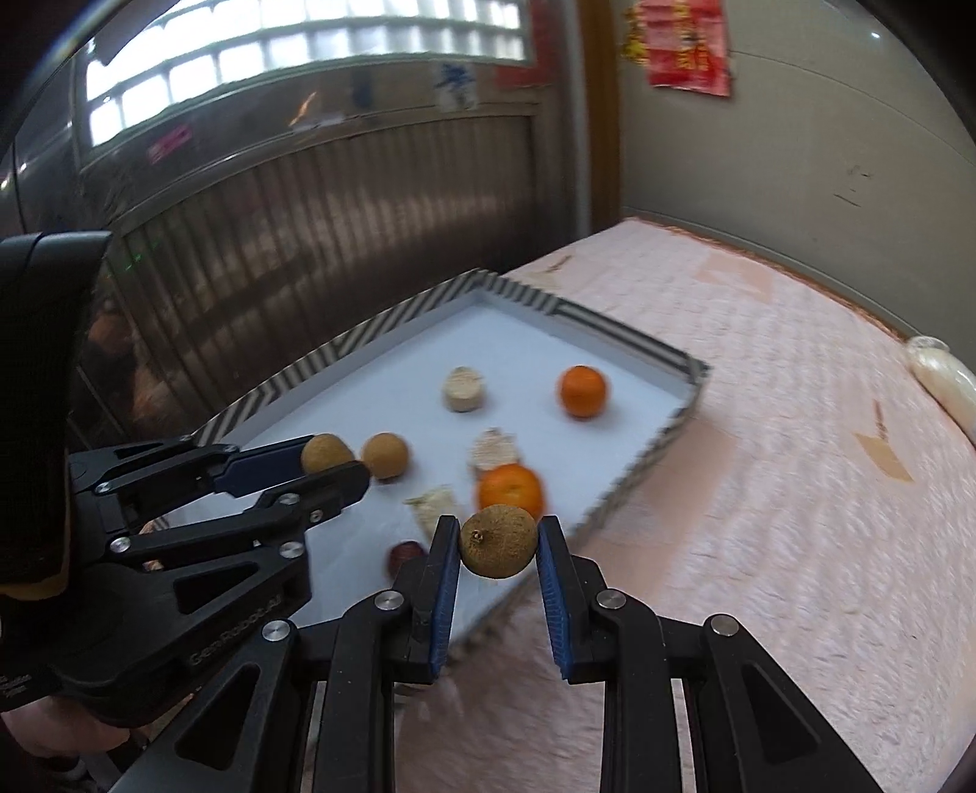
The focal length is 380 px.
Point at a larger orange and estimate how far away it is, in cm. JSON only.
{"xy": [513, 485], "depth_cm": 16.7}
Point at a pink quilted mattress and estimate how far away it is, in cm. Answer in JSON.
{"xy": [760, 513], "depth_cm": 17.1}
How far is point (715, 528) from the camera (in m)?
0.17
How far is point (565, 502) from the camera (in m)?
0.19
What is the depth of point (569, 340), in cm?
28.4
